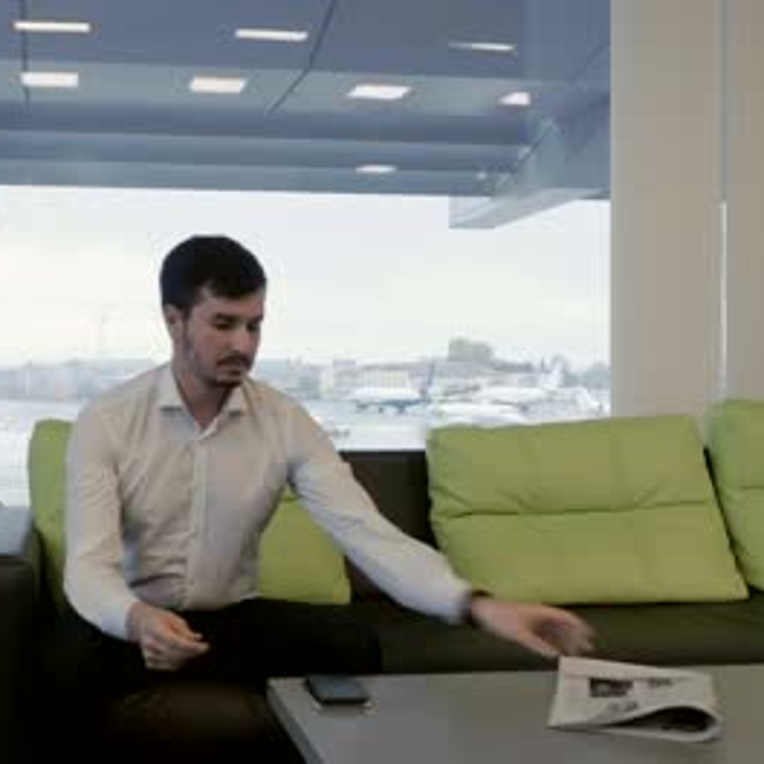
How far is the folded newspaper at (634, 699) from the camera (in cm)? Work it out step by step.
Edges: (553, 693), (719, 712)
True size ≈ 21.1 cm
Size in pixels = √((719 - 553)² + (712 - 693)²) = 167 px
Focal length ≈ 1250 px
Distance from the camera = focal length × true size / size in pixels = 1250 × 21.1 / 167 = 157.9 cm
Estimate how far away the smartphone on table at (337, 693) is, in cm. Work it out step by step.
Edges: (307, 690), (368, 690)
True size ≈ 8.1 cm
Size in pixels = 368 - 307 = 61 px
Distance from the camera = focal length × true size / size in pixels = 1250 × 8.1 / 61 = 166.0 cm
